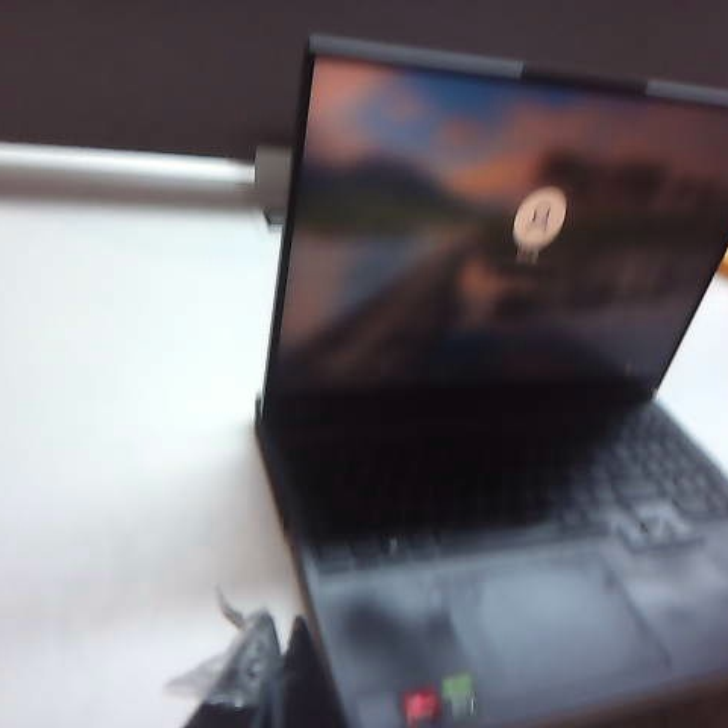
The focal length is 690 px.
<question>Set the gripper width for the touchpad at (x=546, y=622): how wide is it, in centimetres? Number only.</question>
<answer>7.7</answer>
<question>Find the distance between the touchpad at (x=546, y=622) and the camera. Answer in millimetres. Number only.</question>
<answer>403</answer>
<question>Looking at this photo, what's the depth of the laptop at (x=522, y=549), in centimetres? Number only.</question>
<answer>44.4</answer>
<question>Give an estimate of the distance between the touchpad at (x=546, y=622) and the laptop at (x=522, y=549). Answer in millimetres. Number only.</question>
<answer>52</answer>
